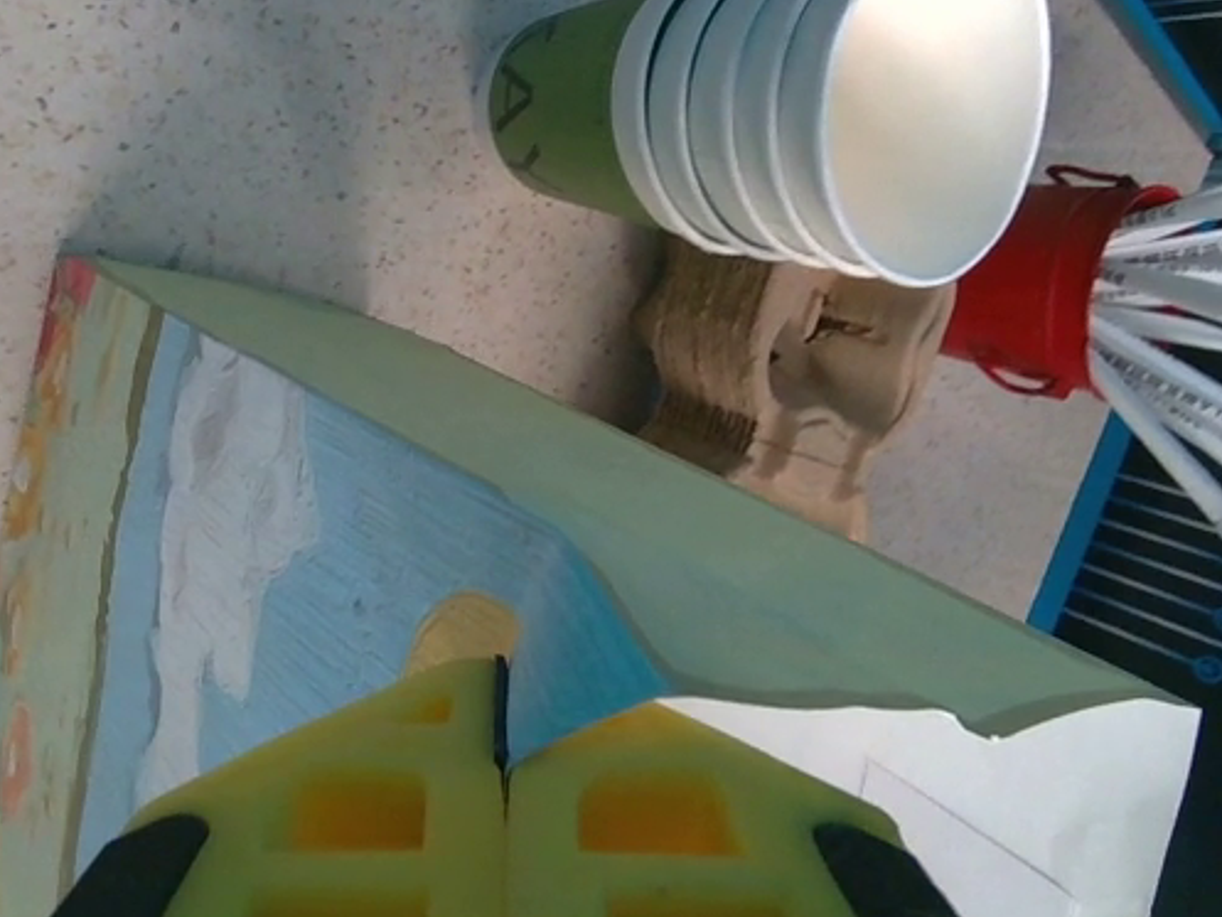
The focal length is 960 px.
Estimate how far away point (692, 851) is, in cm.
6.9
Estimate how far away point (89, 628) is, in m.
0.211
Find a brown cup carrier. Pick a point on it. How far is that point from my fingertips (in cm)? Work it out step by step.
Where the fingertips would meet: pixel (507, 714), depth ≈ 9.3 cm
Brown cup carrier: pixel (792, 365), depth ≈ 40.1 cm
Forward = object depth − fingertip depth = 40.1 − 9.3 = 30.8 cm
Right of the fingertips ≈ 12.4 cm
Down from the fingertips ≈ -3.3 cm
Straight-line distance = √(forward² + right² + down²) = √(30.8² + 12.4² + (-3.3)²) = 33.4 cm
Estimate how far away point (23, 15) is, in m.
0.273
